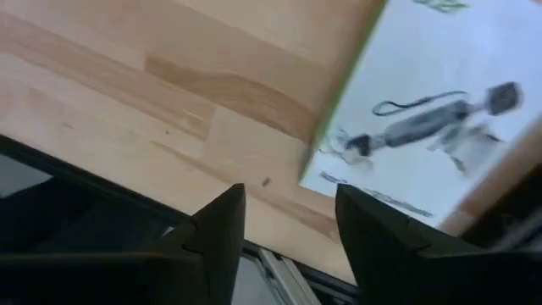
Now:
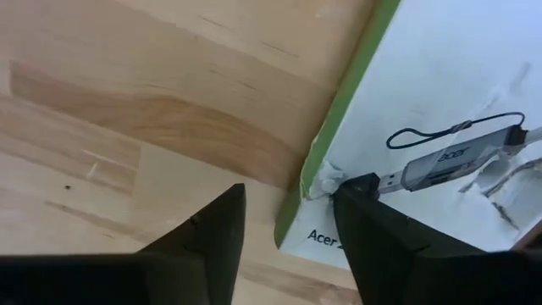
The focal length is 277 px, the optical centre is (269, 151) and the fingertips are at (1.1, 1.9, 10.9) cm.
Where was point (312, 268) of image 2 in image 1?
[325, 205]
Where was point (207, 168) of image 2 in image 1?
[256, 124]
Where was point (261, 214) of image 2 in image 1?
[289, 159]
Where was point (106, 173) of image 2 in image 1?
[191, 124]
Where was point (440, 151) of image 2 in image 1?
[411, 118]
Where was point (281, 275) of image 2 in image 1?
[303, 210]
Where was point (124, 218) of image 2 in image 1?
[199, 156]
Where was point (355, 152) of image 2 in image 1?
[353, 118]
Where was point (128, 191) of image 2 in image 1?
[203, 137]
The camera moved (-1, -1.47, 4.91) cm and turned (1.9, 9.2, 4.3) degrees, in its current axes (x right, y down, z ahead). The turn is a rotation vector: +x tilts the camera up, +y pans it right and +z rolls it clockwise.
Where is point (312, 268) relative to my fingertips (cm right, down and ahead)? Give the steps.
Match in image 1: (325, 205)
Lens distortion: small
Without the rotation = (325, 205) rotated by (-1.9, -9.2, -4.3) degrees = (284, 211)
Disparity in y = 211 - 268 = -57 px
Pixels from centre = 211 - 151 = 60 px
Depth = (focal length * move down - pixels from centre * move ahead) / disparity = (277 * (-1.47) - 60 * 4.91) / (-57) = (-407.19 - 294.6) / (-57) = -701.79 / (-57) = 12.3 cm
Right of the camera = (x - centre x) * depth / focal length = (312 - 269) * 12.3 / 277 = 1.9 cm
Down from the camera = (y - centre y) * depth / focal length = (268 - 151) * 12.3 / 277 = 5.2 cm
From the fingertips = (right, down, depth) - fingertips = (1.9, 5.2, 12.3) - (1.1, 1.9, 10.9) = (0.8, 3.3, 1.4) cm
Between the fingers? no
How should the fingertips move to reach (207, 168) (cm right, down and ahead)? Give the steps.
Match in image 1: (256, 124)
Lens distortion: small
Without the rotation = (256, 124) rotated by (-1.9, -9.2, -4.3) degrees = (209, 136)
Disparity in y = 136 - 168 = -32 px
Pixels from centre = 136 - 151 = -15 px
Depth = (focal length * move down - pixels from centre * move ahead) / disparity = (277 * (-1.47) - (-15) * 4.91) / (-32) = (-407.19 - (-73.65)) / (-32) = -333.54 / (-32) = 10.4 cm
Right of the camera = (x - centre x) * depth / focal length = (207 - 269) * 10.4 / 277 = -2.3 cm
Down from the camera = (y - centre y) * depth / focal length = (168 - 151) * 10.4 / 277 = 0.6 cm
From the fingertips = (right, down, depth) - fingertips = (-2.3, 0.6, 10.4) - (1.1, 1.9, 10.9) = (-3.4, -1.3, -0.5) cm
Between the fingers? maybe
